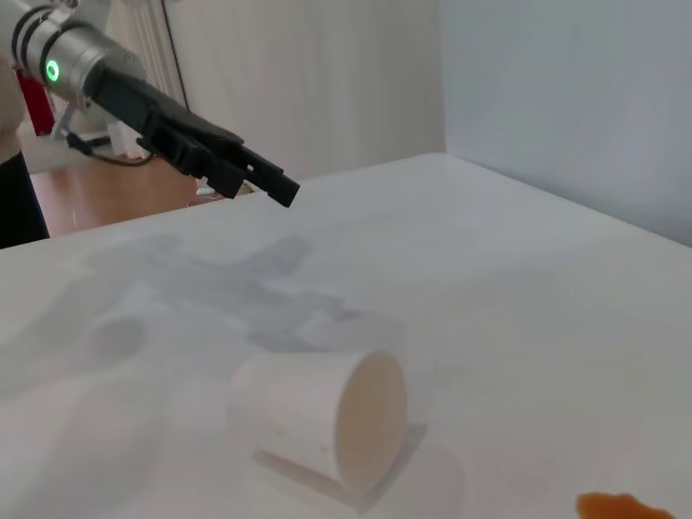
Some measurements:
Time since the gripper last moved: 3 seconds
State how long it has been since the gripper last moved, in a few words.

3 seconds

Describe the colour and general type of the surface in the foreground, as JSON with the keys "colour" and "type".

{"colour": "white", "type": "tabletop"}

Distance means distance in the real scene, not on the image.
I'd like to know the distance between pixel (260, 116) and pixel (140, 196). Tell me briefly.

About 95.8 cm.

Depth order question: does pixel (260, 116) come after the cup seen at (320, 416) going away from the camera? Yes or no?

yes

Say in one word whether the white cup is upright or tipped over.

Tipped

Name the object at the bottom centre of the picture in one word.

Cup

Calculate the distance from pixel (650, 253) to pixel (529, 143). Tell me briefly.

It's about 21.1 cm.

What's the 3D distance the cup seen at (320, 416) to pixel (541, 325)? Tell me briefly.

It comes to 22.8 cm.

